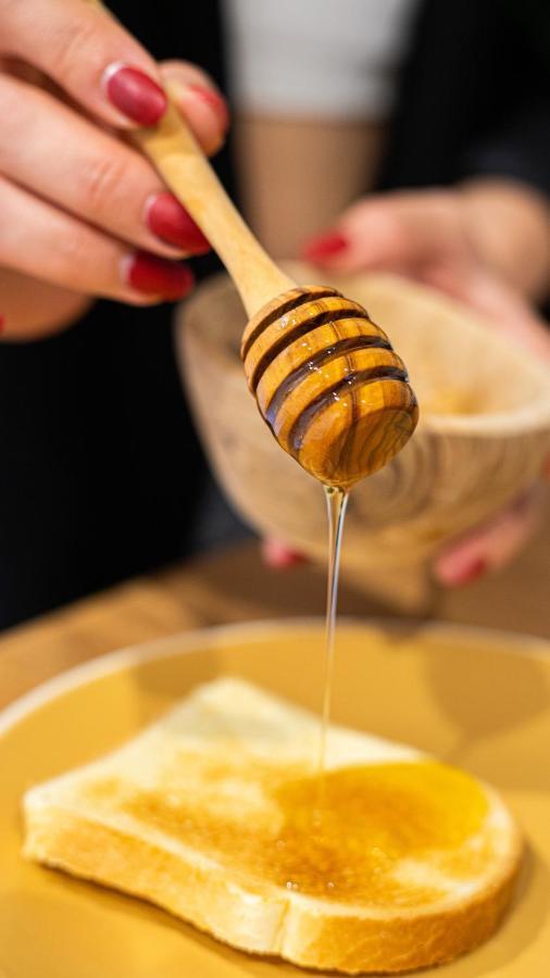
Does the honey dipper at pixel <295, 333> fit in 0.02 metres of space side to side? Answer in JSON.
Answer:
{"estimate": false}
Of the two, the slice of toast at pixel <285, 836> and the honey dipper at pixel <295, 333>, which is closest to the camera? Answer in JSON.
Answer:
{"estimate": "honey dipper"}
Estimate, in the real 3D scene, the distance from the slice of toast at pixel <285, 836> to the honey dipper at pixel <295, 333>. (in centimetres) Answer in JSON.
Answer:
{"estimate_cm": 12.7}
